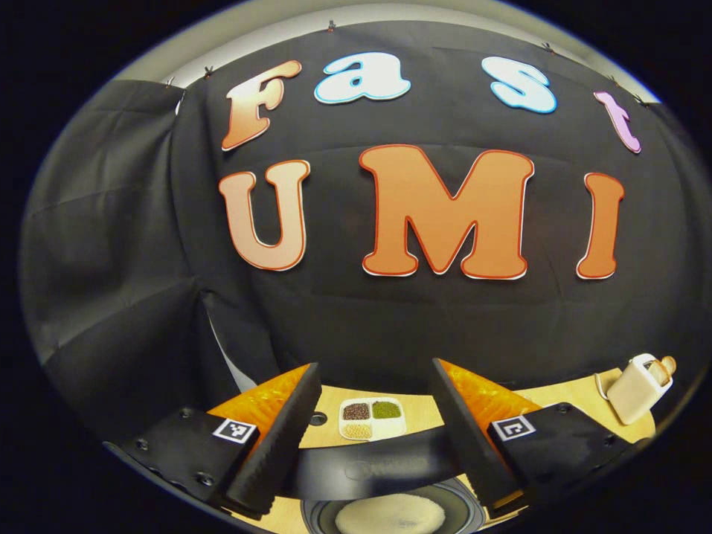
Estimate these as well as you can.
front-most of the spot at pixel column 465, row 314, the spot at pixel column 485, row 129 ... spot at pixel column 485, row 129
front-most of the spot at pixel column 349, row 222, the spot at pixel column 379, row 350 ... spot at pixel column 349, row 222
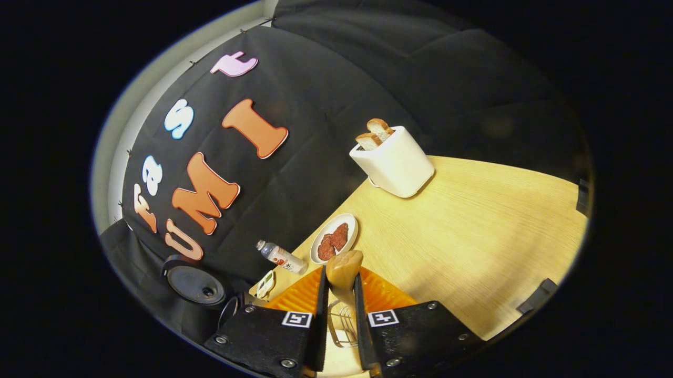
front-most of the table near column 472, row 236, the wooden spoon near column 345, row 269 ... wooden spoon
front-most of the toaster near column 394, row 160, the spot at pixel column 262, row 169 ... toaster near column 394, row 160
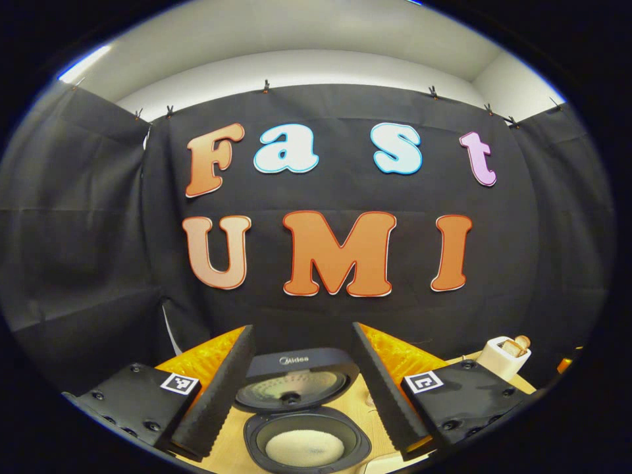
front-most of the raised lid near column 299, row 381, the spot at pixel column 441, row 110 ... raised lid near column 299, row 381
front-most of the spot at pixel column 281, row 291, the spot at pixel column 193, row 345 ... spot at pixel column 281, row 291
